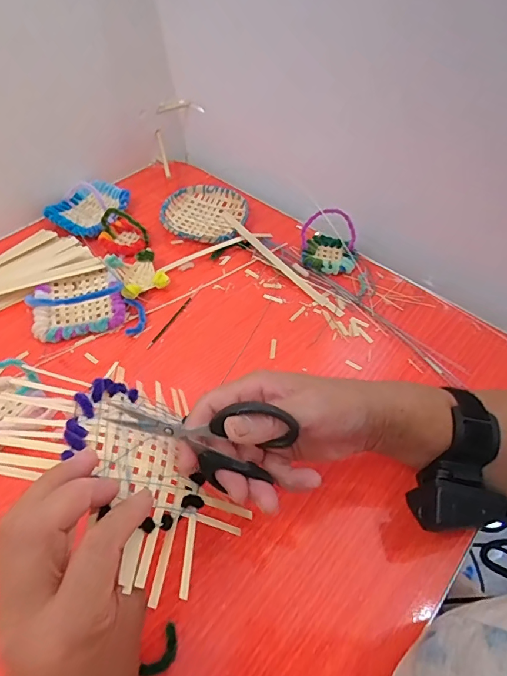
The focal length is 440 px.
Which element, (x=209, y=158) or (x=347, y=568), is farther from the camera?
(x=209, y=158)

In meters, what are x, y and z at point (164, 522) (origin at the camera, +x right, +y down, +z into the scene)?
(-0.052, 0.108, 0.258)

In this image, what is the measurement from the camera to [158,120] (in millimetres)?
646

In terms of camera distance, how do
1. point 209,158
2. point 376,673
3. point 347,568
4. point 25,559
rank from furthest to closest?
point 209,158, point 347,568, point 376,673, point 25,559

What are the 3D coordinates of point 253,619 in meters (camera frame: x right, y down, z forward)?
(0.000, 0.196, 0.305)

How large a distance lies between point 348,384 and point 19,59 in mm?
571

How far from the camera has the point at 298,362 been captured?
0.443 meters

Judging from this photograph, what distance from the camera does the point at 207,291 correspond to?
50.1 centimetres

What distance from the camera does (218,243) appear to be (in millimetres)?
537

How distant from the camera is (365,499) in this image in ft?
1.177

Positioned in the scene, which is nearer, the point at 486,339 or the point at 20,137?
the point at 486,339

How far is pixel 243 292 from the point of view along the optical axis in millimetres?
504

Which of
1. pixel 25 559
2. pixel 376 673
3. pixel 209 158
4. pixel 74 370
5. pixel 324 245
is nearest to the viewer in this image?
pixel 25 559

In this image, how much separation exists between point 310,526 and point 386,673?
101 millimetres

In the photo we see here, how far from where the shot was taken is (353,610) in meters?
0.311

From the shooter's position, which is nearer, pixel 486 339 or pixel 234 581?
pixel 234 581

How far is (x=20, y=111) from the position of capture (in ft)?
1.891

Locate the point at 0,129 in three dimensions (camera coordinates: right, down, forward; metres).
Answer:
(-0.335, -0.276, 0.582)

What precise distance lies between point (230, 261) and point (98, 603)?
1.322ft

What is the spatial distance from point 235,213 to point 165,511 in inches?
16.71

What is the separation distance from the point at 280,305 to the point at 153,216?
8.43 inches

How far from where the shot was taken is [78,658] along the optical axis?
191 millimetres

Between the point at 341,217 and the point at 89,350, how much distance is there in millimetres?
312
